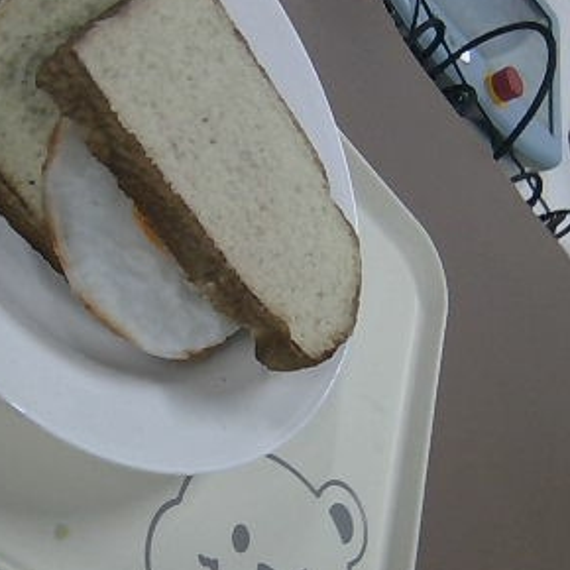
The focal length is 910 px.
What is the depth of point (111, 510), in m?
0.301
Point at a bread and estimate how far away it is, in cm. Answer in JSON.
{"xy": [170, 93], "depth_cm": 28.0}
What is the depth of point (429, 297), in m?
0.469
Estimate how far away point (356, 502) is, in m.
0.392
